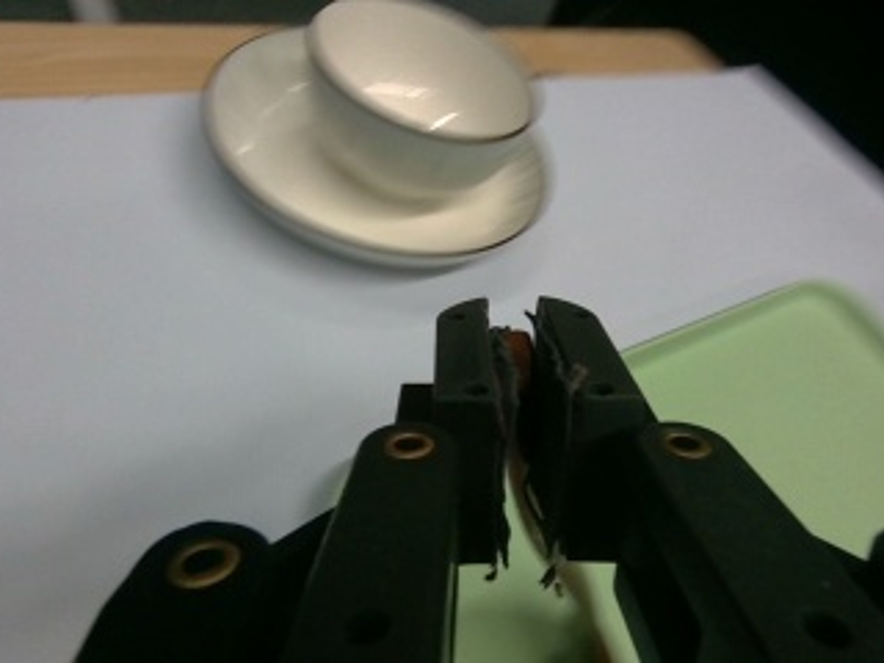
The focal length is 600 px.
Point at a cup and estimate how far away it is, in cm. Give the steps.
Position in the image: (424, 103)
Endpoints: (313, 99), (534, 99)
Size in the image = 534 - 313 = 221 px
Real size ≈ 10.9 cm
Depth = focal length * real size / size in the image = 600 * 10.9 / 221 = 29.6 cm
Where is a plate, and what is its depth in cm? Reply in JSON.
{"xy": [291, 180], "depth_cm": 30.3}
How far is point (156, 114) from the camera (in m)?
0.313
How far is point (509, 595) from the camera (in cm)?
22.1
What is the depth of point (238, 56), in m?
0.312
